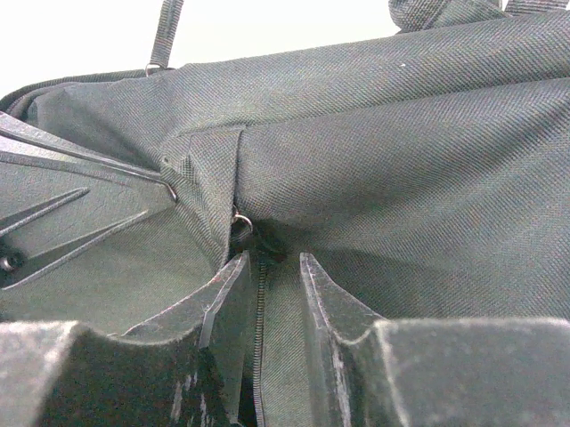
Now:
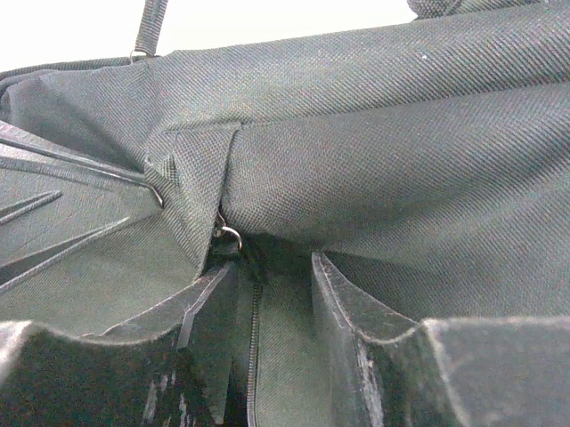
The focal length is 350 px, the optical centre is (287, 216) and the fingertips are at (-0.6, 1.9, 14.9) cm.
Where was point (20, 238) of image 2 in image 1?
[53, 230]
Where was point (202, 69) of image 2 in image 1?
[211, 79]
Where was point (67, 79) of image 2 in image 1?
[89, 90]
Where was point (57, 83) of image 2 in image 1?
[80, 93]
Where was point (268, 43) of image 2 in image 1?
[269, 56]
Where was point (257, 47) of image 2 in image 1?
[259, 60]
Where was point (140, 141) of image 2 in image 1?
[156, 144]
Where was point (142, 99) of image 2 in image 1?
[157, 106]
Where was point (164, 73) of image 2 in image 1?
[177, 83]
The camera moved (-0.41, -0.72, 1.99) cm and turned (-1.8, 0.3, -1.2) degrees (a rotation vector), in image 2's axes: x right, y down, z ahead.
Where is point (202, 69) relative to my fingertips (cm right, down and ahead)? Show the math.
Same point in image 1: (211, 79)
Lens distortion: small
With the camera's turn undone = (211, 79) rotated by (1.8, -0.3, 1.2) degrees = (211, 64)
Shift in x = 211 − 202 = 9 px, too small to triangulate
Depth by eye ≈ 13.4 cm
Right of the camera = (x − centre x) × depth / focal length = (202 − 287) × 13.4 / 350 = -3.3 cm
Down from the camera = (y − centre y) × depth / focal length = (69 − 216) × 13.4 / 350 = -5.6 cm
From the fingertips = (right, down, depth) − fingertips = (-3.3, -5.6, 13.4) − (-0.6, 1.9, 14.9) = (-2.7, -7.5, -1.5) cm
Between the fingers? no
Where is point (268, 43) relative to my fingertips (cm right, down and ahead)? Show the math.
Same point in image 1: (269, 56)
Lens distortion: small
With the camera's turn undone = (269, 56) rotated by (1.8, -0.3, 1.2) degrees = (270, 42)
Shift in x = 270 − 268 = 2 px, too small to triangulate
Depth by eye ≈ 13.0 cm
Right of the camera = (x − centre x) × depth / focal length = (268 − 287) × 13.0 / 350 = -0.7 cm
Down from the camera = (y − centre y) × depth / focal length = (43 − 216) × 13.0 / 350 = -6.4 cm
From the fingertips = (right, down, depth) − fingertips = (-0.7, -6.4, 13.0) − (-0.6, 1.9, 14.9) = (-0.1, -8.3, -1.9) cm
Between the fingers? no
